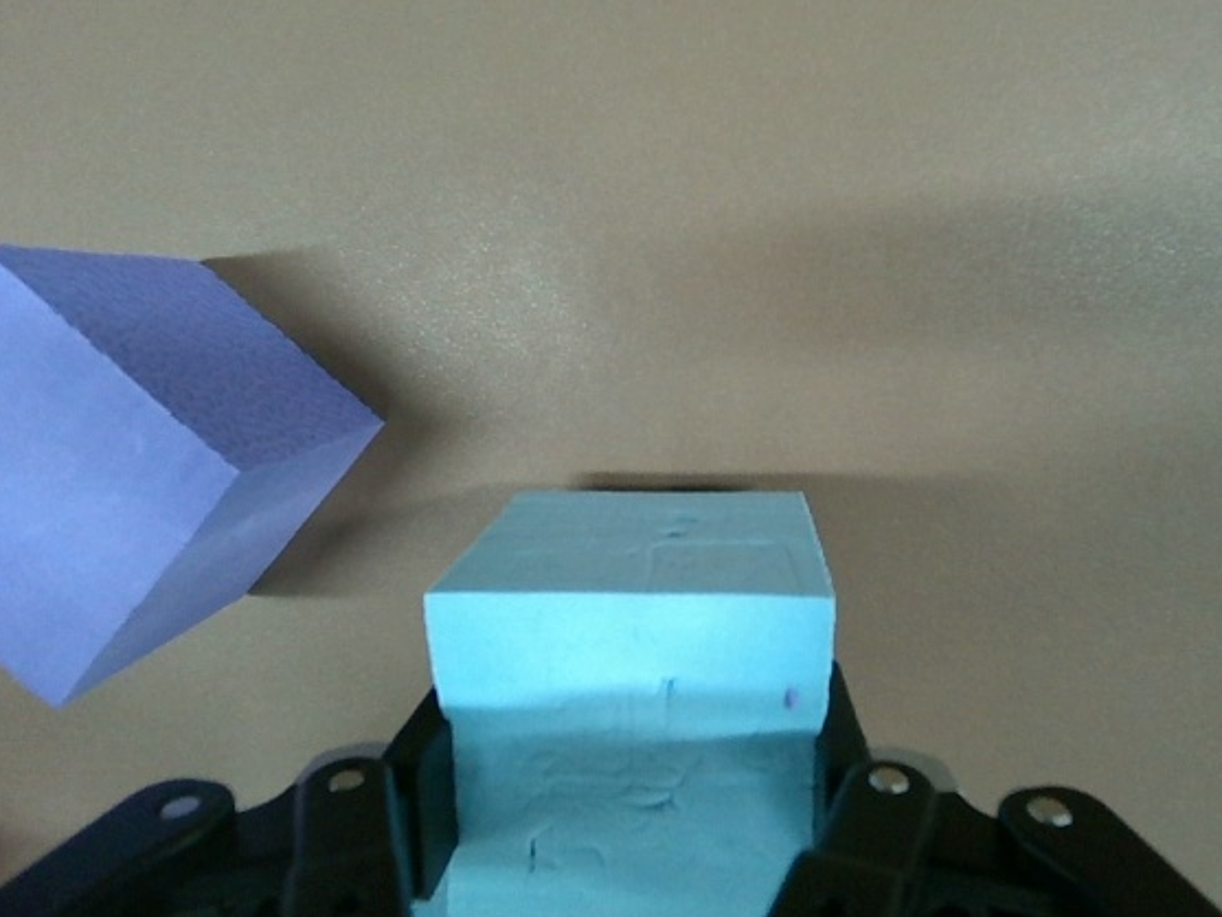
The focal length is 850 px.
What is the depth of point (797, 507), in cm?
17.0
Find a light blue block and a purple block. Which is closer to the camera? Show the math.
Light blue block: at (630, 639), depth ≈ 12.7 cm
Purple block: at (139, 455), depth ≈ 14.8 cm
Comparison: 12.7 < 14.8
Closer: light blue block
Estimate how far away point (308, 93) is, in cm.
19.6
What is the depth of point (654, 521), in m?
0.16
